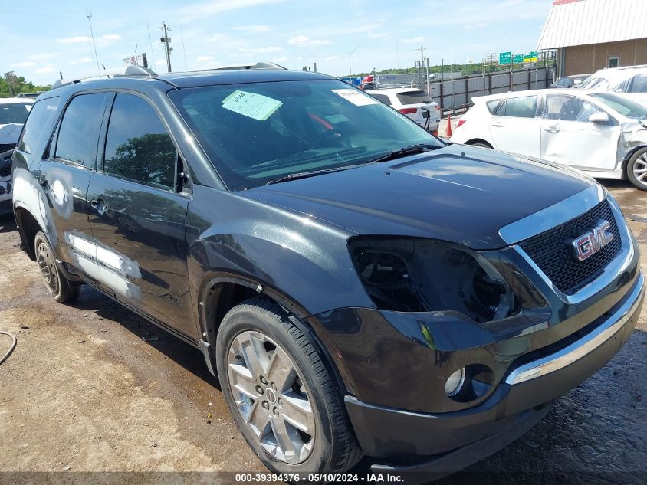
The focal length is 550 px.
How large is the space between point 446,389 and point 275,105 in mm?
2036

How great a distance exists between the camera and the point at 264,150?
2.96 m

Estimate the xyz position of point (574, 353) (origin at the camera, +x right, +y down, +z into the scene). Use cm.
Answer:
(96, 43, 211)

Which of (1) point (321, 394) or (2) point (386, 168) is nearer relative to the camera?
(1) point (321, 394)

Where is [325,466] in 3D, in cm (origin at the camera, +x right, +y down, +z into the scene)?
(1, 91, 224)

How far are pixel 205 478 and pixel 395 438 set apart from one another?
1.16m

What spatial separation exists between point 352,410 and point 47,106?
3868 mm

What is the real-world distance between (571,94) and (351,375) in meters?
8.22

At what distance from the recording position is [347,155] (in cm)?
311

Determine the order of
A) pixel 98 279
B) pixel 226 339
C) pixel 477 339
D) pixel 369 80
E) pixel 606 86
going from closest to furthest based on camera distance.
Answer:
pixel 477 339
pixel 226 339
pixel 98 279
pixel 606 86
pixel 369 80

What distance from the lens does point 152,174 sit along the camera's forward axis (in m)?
3.10

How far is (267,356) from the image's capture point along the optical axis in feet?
7.97

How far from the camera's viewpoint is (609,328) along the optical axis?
228 cm

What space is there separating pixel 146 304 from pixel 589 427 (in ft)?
8.36

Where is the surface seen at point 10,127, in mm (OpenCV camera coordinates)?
(-5568, -2045, 9809)

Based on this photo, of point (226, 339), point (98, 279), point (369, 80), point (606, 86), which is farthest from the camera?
point (369, 80)

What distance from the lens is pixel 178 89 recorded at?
3.18m

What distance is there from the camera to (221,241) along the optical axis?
2.51 meters

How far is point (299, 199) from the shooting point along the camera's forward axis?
242 centimetres

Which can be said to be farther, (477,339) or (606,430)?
(606,430)

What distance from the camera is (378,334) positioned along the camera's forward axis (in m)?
1.97

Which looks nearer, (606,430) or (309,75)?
(606,430)

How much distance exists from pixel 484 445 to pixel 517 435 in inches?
6.0
